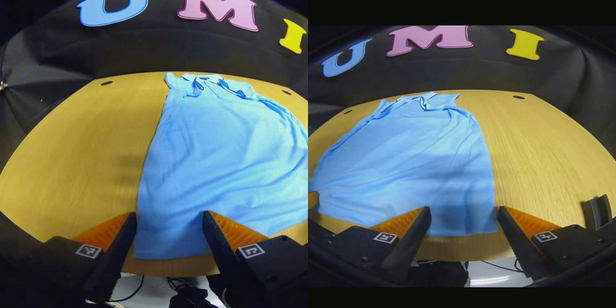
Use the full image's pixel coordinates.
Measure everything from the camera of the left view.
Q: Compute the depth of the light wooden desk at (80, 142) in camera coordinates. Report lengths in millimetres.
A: Roughly 255 mm
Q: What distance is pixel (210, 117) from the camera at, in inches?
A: Roughly 10.3 in
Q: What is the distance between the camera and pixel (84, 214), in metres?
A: Roughly 0.155 m
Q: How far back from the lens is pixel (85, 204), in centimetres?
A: Roughly 16.4 cm
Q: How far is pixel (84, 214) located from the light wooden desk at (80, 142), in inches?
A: Roughly 6.2 in
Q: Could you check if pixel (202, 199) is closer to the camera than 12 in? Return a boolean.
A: True
